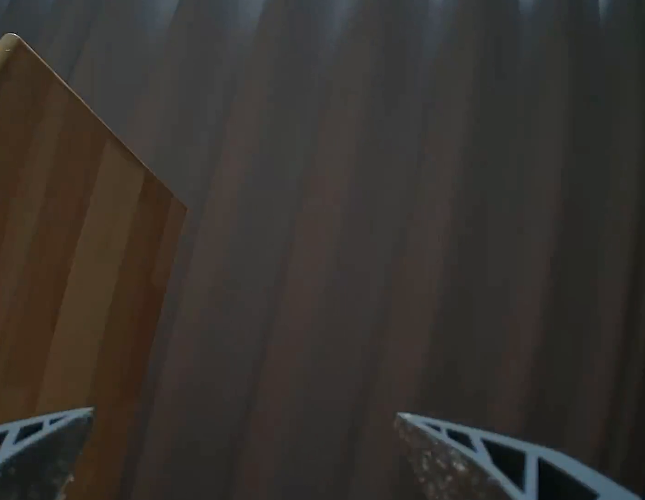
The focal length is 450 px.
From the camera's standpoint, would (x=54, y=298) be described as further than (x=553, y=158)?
No

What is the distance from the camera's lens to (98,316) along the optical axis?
12.53 inches

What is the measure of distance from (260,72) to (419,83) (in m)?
0.382

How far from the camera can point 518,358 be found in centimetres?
90.7

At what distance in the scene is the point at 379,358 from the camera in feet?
3.022

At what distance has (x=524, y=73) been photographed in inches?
42.14

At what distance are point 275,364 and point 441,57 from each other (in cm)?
80.3

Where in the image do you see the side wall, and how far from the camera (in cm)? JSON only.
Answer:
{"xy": [21, 314], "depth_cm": 22.6}

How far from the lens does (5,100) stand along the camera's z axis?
0.192 m

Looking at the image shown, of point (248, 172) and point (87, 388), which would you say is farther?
point (248, 172)

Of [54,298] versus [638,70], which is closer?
[54,298]

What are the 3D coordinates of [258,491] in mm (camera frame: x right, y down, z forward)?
(-122, 495, 862)

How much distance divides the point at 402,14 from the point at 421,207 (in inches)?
19.96

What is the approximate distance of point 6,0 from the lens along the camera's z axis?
121.1 cm

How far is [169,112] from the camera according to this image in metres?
1.119

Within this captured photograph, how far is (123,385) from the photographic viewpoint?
0.379 m

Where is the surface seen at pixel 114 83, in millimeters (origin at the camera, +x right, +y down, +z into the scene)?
(-545, -457, 1136)

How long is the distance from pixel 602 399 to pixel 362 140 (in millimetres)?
739
